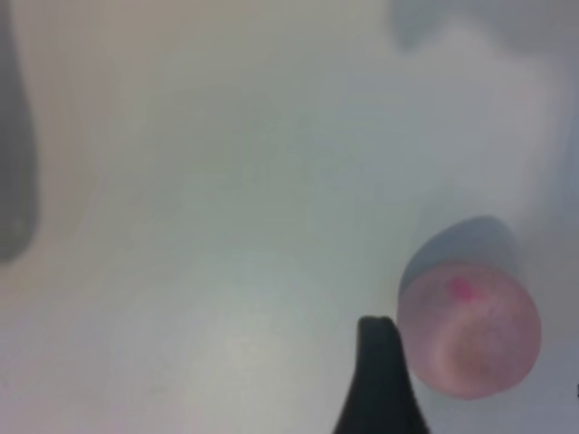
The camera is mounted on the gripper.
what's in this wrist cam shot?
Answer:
A round pinkish object, possibly a fruit, sits on a pale surface at the lower right, with a dark gripper finger beside it and blurry dark shapes at the left and top right.
depth from camera for the surface at <201, 412>
Measure in millimetres. No need to be exact.
Answer:
290
Next, the distance between the fruit seen at <470, 327> and the surface at <420, 139>. Measure in millimetres. No need to be exact.
Answer:
102
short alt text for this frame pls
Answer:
Round pinkish object beside dark gripper finger
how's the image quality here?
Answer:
Blurry, hazy and low contrast
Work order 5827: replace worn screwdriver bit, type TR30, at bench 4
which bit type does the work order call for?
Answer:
The work order calls for a TR30 bit.
